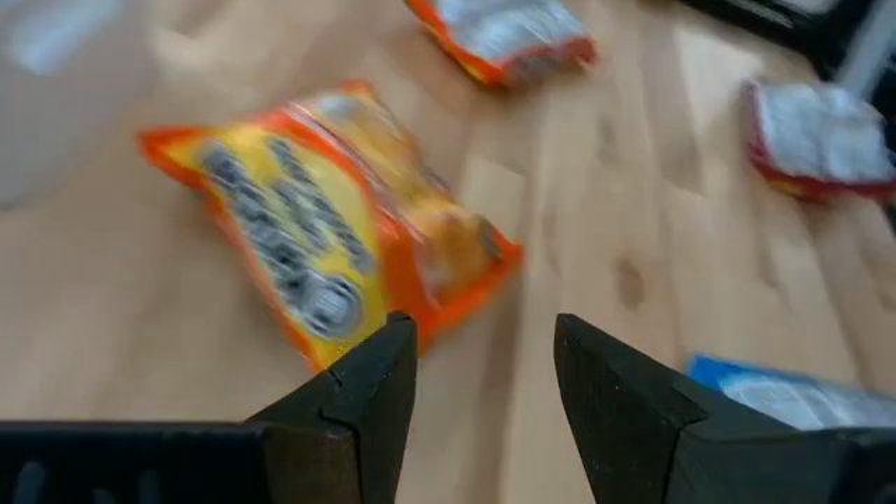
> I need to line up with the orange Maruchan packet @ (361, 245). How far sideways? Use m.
0.046 meters left
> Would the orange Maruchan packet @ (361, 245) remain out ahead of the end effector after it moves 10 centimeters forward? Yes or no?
no
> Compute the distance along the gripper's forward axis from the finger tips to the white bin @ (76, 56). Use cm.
15.1 centimeters
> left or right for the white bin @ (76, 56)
left
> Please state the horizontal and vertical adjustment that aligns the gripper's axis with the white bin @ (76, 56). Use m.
0.200 meters left; 0.073 meters up
